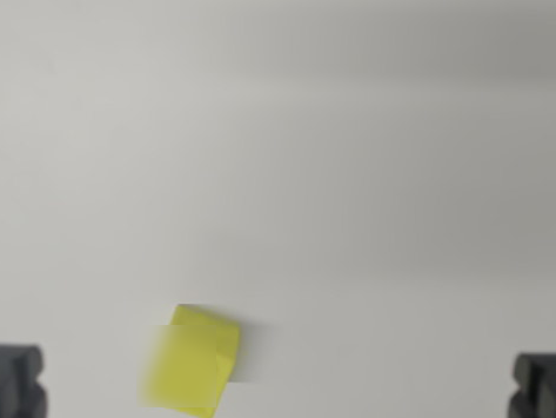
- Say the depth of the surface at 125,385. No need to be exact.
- 20 inches
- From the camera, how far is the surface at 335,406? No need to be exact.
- 20 inches
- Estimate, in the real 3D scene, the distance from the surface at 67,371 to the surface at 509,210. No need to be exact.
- 15 inches
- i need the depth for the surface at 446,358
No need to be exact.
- 20 inches
